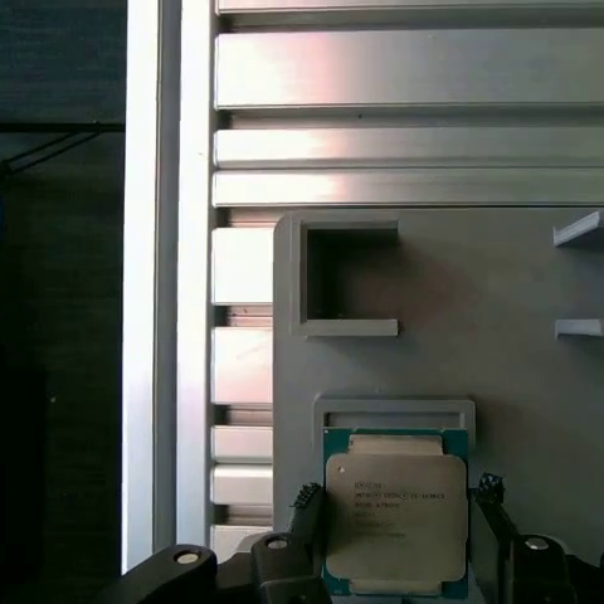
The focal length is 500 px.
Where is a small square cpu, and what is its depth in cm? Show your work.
Pixel: (397, 483)
Opposite edges: (331, 513), (467, 513)
Size in pixels = 467 − 331 = 136 px
Real size ≈ 4.1 cm
Distance = focal length × real size / size in pixels = 500 × 4.1 / 136 = 15.1 cm
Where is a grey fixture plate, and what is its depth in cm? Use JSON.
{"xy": [475, 282], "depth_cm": 19.0}
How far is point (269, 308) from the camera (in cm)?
20.3
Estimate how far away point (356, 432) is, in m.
0.161
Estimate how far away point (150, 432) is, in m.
0.200
